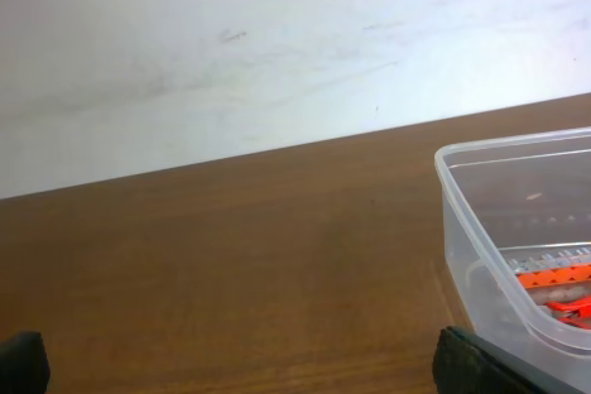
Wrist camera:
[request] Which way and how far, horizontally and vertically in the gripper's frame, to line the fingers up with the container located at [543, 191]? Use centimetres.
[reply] right 22.9 centimetres; down 5.5 centimetres
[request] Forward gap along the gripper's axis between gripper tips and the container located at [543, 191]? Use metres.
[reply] 0.213 metres
